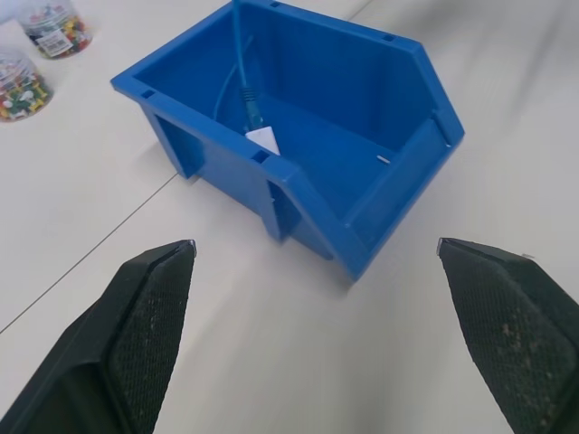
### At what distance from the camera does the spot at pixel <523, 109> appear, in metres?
Approximately 0.265 m.

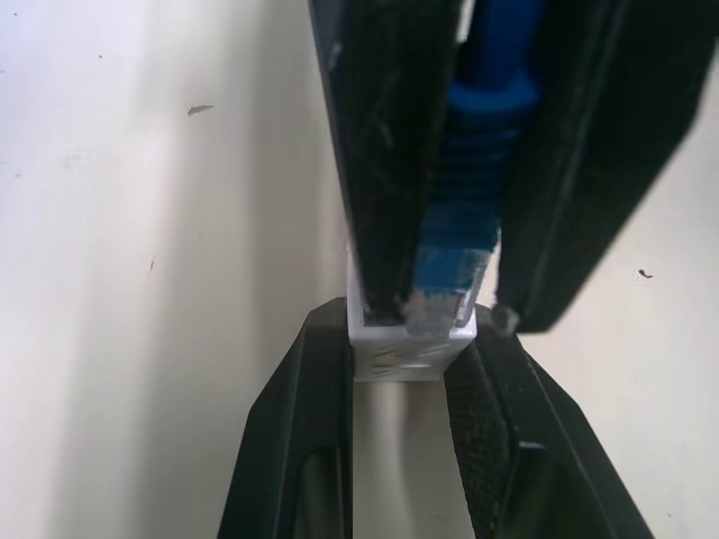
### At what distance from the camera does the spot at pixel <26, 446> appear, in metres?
Approximately 0.091 m.

